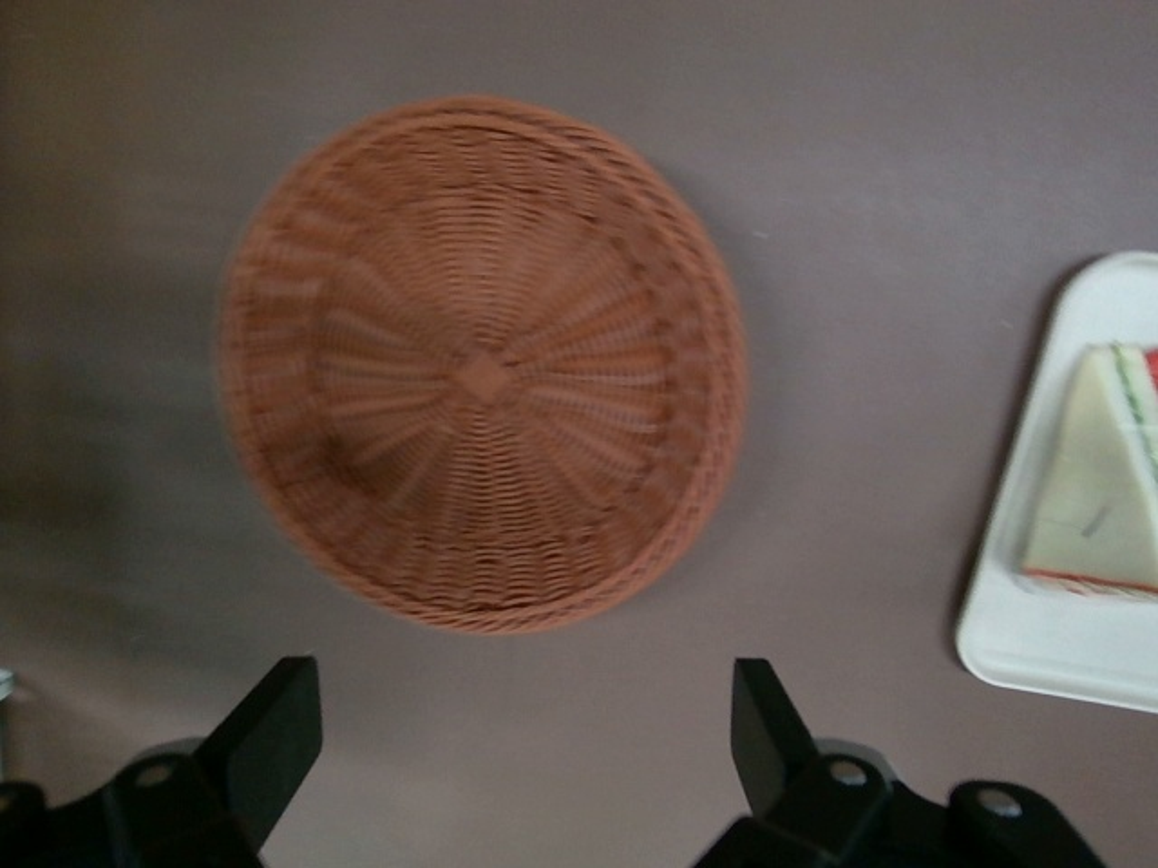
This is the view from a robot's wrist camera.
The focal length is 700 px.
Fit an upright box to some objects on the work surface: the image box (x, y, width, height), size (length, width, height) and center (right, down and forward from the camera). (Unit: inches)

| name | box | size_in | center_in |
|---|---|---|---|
| brown wicker basket | [221, 98, 524, 535] | [11.2, 11.2, 2.4] | [-2.2, -1.2, 16.1] |

